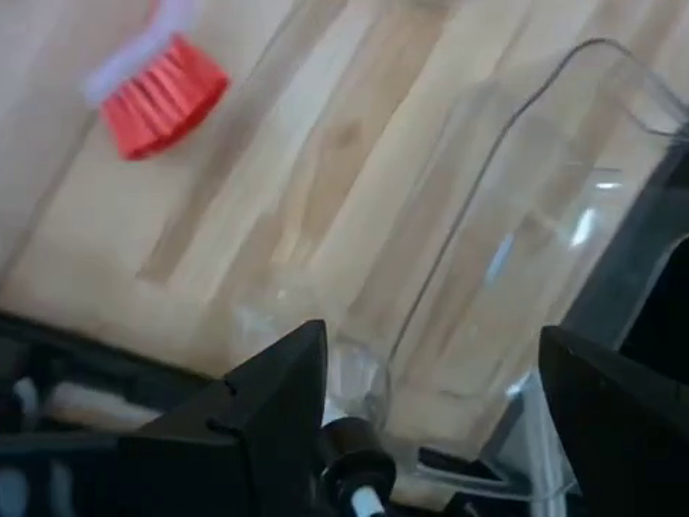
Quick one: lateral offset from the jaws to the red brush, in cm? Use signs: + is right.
-14
